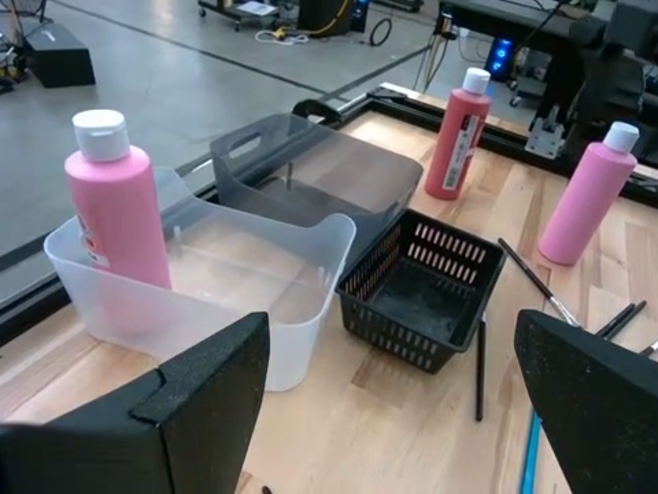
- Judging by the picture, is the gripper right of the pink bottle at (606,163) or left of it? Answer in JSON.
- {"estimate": "left"}
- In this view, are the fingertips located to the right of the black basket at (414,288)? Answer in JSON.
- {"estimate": false}
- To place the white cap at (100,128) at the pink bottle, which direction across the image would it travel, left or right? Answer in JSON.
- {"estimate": "right"}
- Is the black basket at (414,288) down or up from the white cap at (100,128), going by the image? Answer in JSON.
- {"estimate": "down"}
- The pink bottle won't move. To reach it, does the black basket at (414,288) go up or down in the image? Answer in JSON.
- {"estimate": "up"}
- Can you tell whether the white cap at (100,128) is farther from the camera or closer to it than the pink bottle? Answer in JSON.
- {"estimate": "closer"}
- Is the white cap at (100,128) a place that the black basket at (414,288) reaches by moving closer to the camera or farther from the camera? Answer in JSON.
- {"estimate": "closer"}
